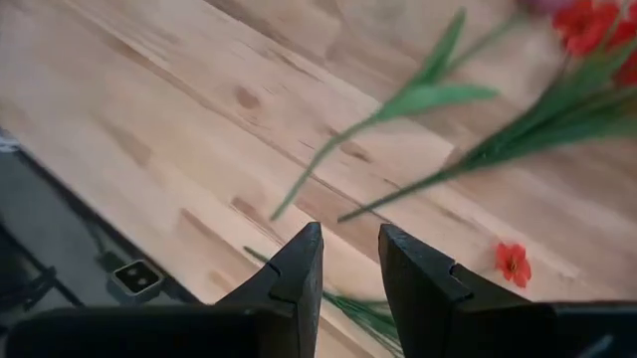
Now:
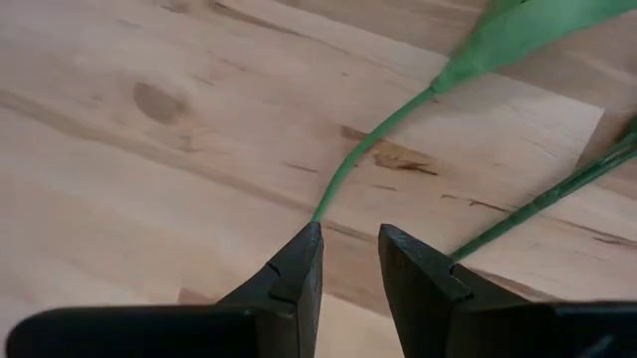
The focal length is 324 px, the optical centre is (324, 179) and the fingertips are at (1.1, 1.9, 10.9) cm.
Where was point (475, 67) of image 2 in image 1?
[393, 112]
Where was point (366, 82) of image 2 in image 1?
[345, 108]
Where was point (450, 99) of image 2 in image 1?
[383, 126]
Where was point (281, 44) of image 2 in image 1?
[308, 82]
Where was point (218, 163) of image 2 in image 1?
[267, 134]
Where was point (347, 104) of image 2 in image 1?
[334, 118]
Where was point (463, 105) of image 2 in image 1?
[388, 130]
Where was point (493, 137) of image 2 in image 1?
[399, 149]
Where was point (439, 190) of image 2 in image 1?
[369, 170]
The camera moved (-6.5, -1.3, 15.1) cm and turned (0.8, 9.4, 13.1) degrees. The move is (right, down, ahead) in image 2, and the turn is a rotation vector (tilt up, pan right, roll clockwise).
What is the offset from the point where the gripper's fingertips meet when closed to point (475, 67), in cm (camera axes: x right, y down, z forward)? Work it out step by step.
Match in image 1: (393, 112)
Lens distortion: small
Without the rotation = (393, 112) rotated by (-0.8, -9.4, -13.1) degrees = (323, 110)
Shift in x = 323 − 475 = -152 px
Pixels from centre = 323 − 324 = -1 px
Depth = (focal length × move right − pixels from centre × move ahead) / shift = (324 × (-6.5) − (-1) × 15.1) / (-152) = (-2106 − (-15.1)) / (-152) = -2090.9 / (-152) = 13.8 cm
Right of the camera = (x − centre x) × depth / focal length = (475 − 324) × 13.8 / 324 = 6.4 cm
Down from the camera = (y − centre y) × depth / focal length = (67 − 179) × 13.8 / 324 = -4.8 cm
Offset = (right, down, depth) − fingertips = (6.4, -4.8, 13.8) − (1.1, 1.9, 10.9) = (5.3, -6.7, 2.9) cm
Would the fingertips close on that exact spot? no
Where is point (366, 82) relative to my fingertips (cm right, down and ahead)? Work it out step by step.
Match in image 1: (345, 108)
Lens distortion: small
Without the rotation = (345, 108) rotated by (-0.8, -9.4, -13.1) degrees = (276, 115)
Shift in x = 276 − 366 = -90 px
Pixels from centre = 276 − 324 = -48 px
Depth = (focal length × move right − pixels from centre × move ahead) / shift = (324 × (-6.5) − (-48) × 15.1) / (-90) = (-2106 − (-724.8)) / (-90) = -1381.2 / (-90) = 15.3 cm
Right of the camera = (x − centre x) × depth / focal length = (366 − 324) × 15.3 / 324 = 2.0 cm
Down from the camera = (y − centre y) × depth / focal length = (82 − 179) × 15.3 / 324 = -4.6 cm
Offset = (right, down, depth) − fingertips = (2.0, -4.6, 15.3) − (1.1, 1.9, 10.9) = (0.9, -6.5, 4.4) cm
Would the fingertips close on that exact spot? no
